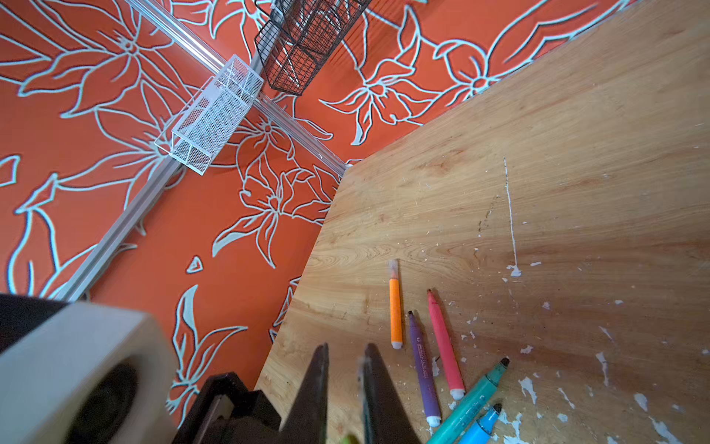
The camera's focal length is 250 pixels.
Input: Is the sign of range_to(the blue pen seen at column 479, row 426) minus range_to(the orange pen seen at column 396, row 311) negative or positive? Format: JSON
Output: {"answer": "negative"}
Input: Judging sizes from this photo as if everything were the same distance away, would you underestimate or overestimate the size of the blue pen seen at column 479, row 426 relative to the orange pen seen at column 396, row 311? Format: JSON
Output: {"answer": "overestimate"}
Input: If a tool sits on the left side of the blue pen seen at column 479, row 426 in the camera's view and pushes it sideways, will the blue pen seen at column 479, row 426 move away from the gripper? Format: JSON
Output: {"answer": "yes"}
